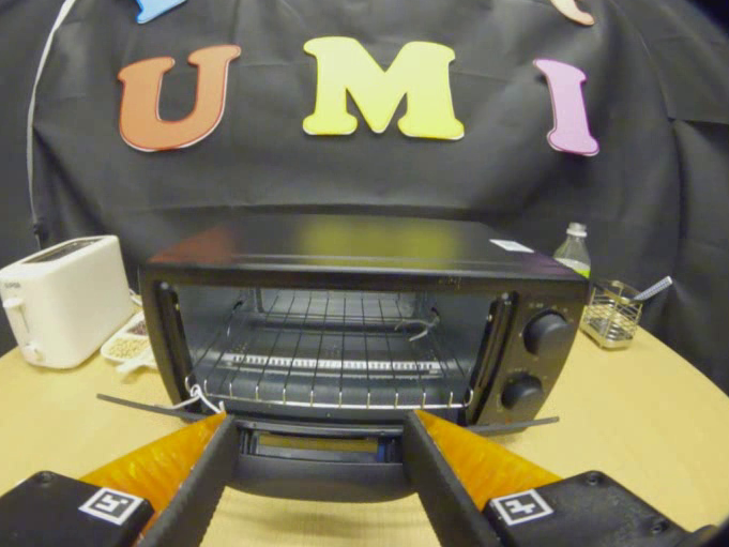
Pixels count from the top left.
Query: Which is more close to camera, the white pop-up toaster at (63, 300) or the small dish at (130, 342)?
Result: the white pop-up toaster
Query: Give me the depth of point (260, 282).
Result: 20.0 centimeters
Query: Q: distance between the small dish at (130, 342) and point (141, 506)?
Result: 38.7 centimeters
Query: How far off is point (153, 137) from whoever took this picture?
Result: 61.9 centimeters
